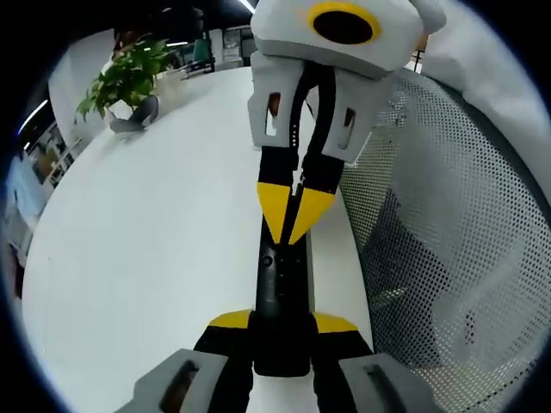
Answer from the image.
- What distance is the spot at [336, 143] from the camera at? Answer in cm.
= 10
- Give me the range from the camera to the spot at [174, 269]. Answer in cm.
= 15
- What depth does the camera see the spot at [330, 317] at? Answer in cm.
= 9
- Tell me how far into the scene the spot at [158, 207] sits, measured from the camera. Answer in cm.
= 19
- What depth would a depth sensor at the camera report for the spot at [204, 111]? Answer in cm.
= 37
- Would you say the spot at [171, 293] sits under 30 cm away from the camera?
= Yes.
